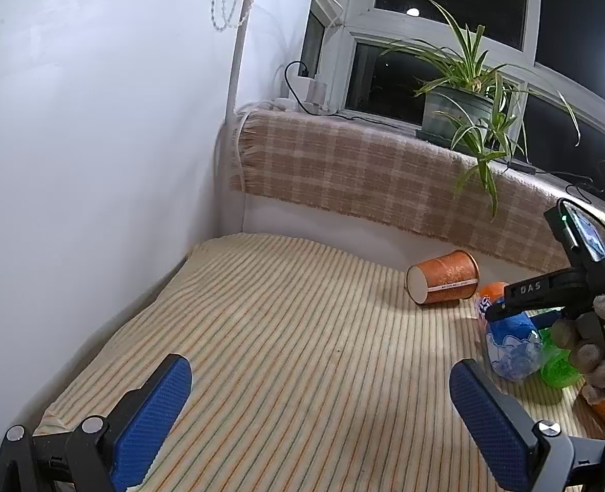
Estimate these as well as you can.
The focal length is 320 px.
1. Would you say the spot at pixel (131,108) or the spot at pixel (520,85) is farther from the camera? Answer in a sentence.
When the spot at pixel (131,108) and the spot at pixel (520,85) are compared by camera distance, the farther is the spot at pixel (520,85).
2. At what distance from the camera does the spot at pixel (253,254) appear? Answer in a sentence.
The estimated depth of the spot at pixel (253,254) from the camera is 491 mm.
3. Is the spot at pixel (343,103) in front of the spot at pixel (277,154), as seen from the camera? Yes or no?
no
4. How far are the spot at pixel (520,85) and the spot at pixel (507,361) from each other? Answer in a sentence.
Between the spot at pixel (520,85) and the spot at pixel (507,361), the distance is 1210 mm.
